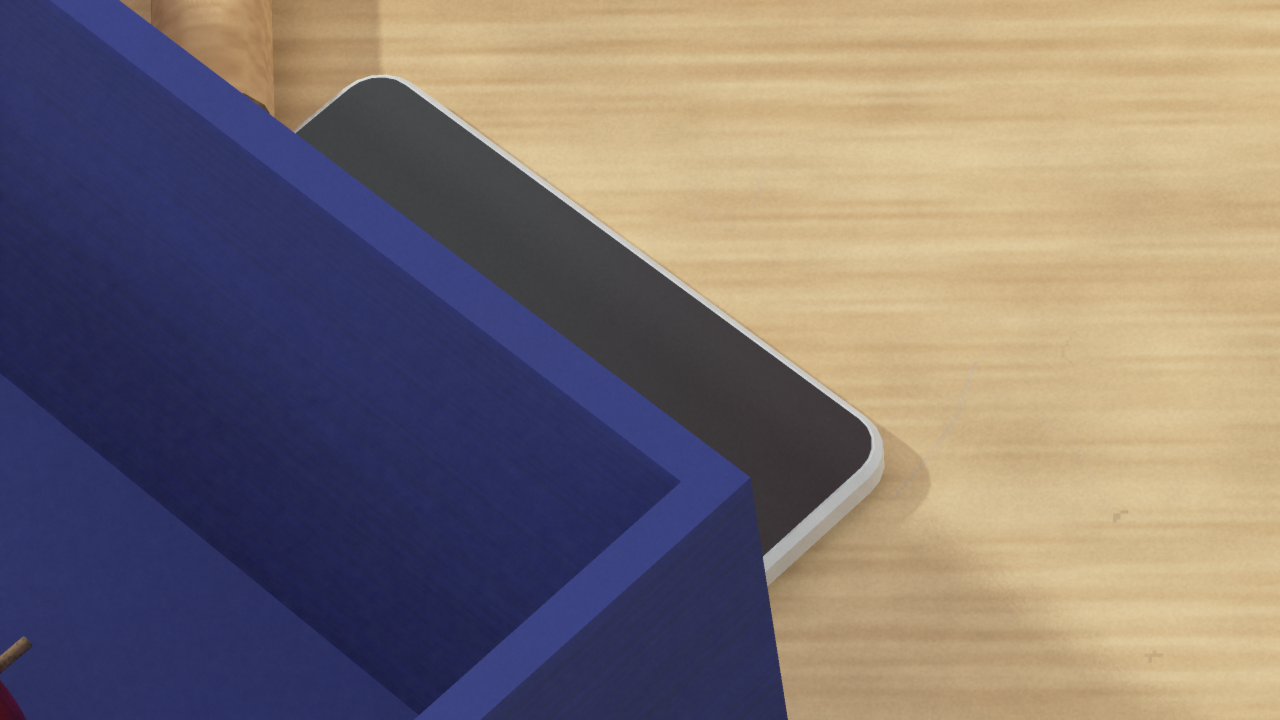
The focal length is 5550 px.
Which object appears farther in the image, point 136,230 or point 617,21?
point 617,21

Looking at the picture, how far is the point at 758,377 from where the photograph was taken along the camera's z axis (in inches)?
42.55

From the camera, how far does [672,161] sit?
112.5 cm

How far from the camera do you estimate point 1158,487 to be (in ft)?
3.50

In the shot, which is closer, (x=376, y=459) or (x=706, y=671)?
(x=706, y=671)

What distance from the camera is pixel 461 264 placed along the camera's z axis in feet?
2.95

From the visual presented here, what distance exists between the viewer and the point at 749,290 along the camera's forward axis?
43.45 inches

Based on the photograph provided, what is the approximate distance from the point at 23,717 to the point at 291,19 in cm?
20.4

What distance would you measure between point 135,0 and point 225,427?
0.556ft

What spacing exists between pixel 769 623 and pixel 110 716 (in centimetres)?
19.8

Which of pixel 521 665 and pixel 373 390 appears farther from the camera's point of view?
pixel 373 390

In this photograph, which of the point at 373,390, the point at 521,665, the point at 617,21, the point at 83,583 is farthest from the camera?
the point at 617,21

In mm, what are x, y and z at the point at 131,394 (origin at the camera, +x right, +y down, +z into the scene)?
(-96, 7, 1052)

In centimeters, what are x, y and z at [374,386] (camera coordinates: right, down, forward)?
(-4.5, 0.5, 94.8)

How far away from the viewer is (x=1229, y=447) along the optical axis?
1070 millimetres

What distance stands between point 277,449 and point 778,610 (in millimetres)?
109

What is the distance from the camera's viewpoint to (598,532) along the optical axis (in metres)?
0.91

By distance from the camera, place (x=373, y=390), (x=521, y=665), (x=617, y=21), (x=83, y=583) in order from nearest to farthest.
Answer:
1. (x=521, y=665)
2. (x=373, y=390)
3. (x=83, y=583)
4. (x=617, y=21)

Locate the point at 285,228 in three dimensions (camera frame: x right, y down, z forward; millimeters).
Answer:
(-59, -22, 930)

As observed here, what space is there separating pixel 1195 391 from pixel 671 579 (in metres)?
0.23

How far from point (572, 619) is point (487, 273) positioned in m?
0.25

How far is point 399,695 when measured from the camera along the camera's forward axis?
1.05m

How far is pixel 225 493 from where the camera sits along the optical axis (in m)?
1.05
